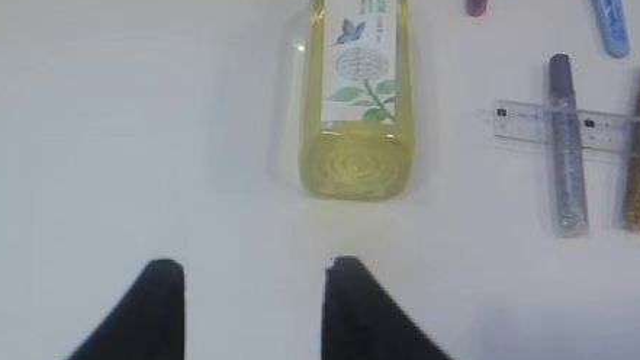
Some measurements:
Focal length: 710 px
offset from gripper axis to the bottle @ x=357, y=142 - 0.056 meters to the right, 0.069 meters down.
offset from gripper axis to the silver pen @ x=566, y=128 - 0.188 meters to the right, 0.084 meters down.
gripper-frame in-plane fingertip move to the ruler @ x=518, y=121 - 0.166 meters to the right, 0.085 meters down.
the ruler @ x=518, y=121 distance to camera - 0.438 meters.
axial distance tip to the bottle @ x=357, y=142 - 0.236 meters.
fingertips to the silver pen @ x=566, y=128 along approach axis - 0.294 meters.
